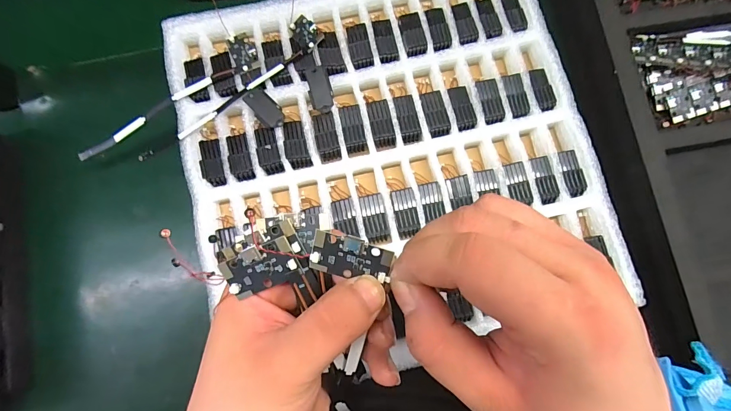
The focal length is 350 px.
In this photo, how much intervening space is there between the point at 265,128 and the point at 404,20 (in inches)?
6.46

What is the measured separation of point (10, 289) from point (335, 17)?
1.286 ft

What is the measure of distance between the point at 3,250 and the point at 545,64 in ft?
1.71

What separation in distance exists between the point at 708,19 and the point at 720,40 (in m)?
0.03

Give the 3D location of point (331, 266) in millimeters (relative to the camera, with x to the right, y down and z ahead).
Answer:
(-15, 28, 160)

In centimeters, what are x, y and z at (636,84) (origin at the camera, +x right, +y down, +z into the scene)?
(24.1, -10.8, 31.6)

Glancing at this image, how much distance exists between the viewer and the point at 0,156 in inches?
13.56

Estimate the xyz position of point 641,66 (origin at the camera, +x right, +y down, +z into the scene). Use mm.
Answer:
(250, -126, 321)

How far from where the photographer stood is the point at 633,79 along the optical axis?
12.43 inches

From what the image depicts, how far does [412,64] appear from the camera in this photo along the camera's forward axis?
0.32 m

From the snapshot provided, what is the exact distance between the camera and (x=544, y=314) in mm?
113

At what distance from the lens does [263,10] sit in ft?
1.07

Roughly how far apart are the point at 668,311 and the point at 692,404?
20.7 cm

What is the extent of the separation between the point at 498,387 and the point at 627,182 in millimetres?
278

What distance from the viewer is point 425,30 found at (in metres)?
0.33

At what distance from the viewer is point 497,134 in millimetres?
311

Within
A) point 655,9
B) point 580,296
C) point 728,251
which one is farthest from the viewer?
point 655,9

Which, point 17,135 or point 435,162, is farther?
point 17,135

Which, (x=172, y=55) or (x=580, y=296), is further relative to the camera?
(x=172, y=55)

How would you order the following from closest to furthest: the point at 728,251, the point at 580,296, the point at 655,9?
1. the point at 580,296
2. the point at 728,251
3. the point at 655,9

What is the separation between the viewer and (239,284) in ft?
0.55

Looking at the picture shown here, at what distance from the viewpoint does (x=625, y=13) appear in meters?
0.34

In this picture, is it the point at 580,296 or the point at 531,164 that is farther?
the point at 531,164
